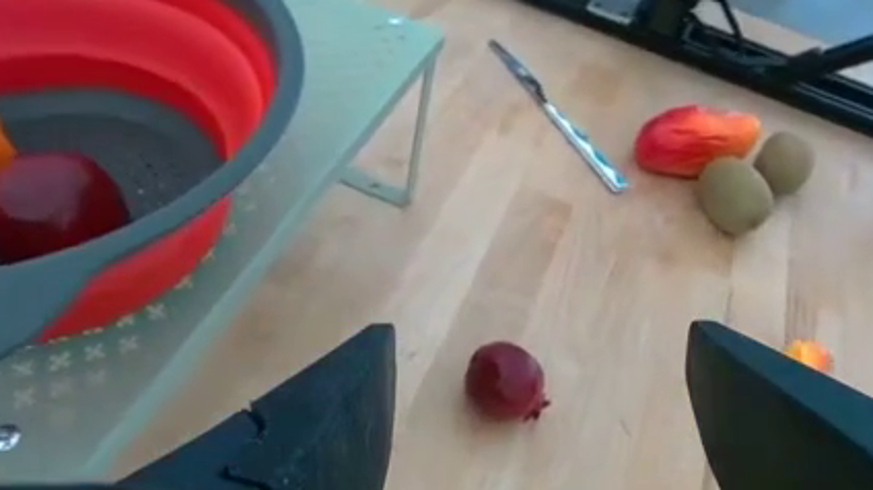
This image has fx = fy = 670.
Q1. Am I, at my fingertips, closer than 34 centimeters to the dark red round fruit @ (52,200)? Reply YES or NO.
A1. YES

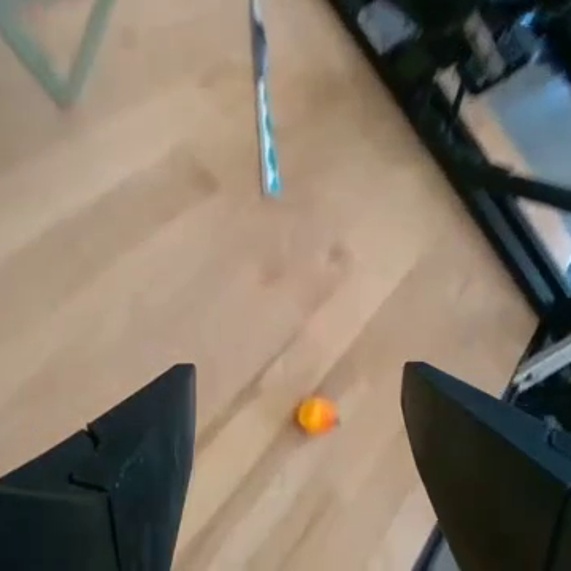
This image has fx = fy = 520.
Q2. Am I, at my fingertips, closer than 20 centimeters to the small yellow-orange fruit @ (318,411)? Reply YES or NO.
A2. NO

